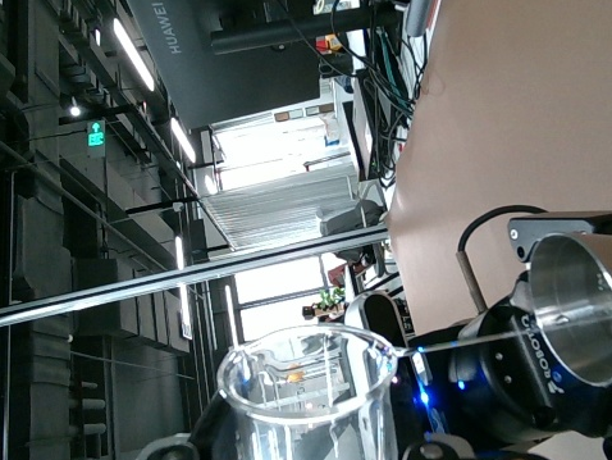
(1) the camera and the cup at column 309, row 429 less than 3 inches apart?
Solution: Nope
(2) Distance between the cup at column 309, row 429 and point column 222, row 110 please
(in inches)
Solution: Close to 40.4 inches.
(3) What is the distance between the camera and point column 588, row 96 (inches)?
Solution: 13.8 inches, roughly.
